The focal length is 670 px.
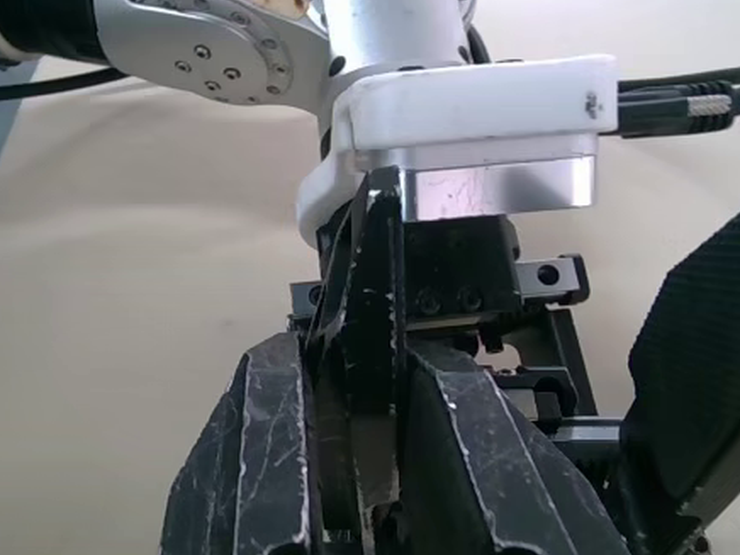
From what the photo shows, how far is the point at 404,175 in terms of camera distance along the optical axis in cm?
12.1

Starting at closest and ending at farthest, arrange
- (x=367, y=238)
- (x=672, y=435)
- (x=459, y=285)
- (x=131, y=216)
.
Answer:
(x=367, y=238) < (x=672, y=435) < (x=459, y=285) < (x=131, y=216)

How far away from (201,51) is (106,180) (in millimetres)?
84

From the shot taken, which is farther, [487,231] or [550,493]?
[487,231]

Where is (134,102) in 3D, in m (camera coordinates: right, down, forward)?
(-0.105, -0.078, 0.288)

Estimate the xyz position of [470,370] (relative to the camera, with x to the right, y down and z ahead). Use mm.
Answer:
(13, 12, 87)

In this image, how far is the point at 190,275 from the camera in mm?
232

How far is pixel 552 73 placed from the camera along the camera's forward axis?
11.7 cm

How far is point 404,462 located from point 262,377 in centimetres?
2.4

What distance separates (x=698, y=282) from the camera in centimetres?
10.2

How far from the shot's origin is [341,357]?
8.9 centimetres

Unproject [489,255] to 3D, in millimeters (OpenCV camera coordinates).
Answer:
(25, -5, 145)

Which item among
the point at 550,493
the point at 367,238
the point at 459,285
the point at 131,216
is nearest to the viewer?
the point at 550,493

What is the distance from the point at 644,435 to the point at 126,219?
197 millimetres

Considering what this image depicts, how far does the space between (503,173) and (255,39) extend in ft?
0.36

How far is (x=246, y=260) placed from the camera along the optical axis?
0.24 metres

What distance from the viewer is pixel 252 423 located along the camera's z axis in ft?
0.23

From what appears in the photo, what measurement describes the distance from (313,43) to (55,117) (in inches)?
5.88

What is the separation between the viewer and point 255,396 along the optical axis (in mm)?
76

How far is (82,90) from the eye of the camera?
0.29m

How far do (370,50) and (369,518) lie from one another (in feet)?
0.41

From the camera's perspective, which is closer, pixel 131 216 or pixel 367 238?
pixel 367 238

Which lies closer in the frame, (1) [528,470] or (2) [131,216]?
(1) [528,470]
